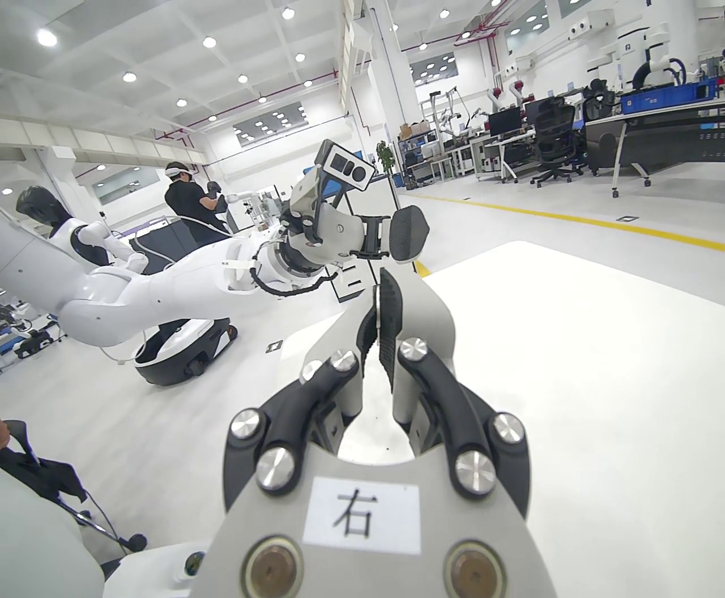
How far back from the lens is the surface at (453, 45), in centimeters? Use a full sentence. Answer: Relative to the camera, the surface at (453, 45) sits at a depth of 543.0 cm.
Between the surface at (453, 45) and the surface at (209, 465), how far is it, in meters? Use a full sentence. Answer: In the real scene, the surface at (209, 465) and the surface at (453, 45) are separated by 7.716 m, point to point.
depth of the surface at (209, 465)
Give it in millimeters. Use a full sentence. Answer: Looking through the camera, the surface at (209, 465) is about 1290 mm away.
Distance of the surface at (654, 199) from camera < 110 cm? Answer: no
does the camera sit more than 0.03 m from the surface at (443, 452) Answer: yes
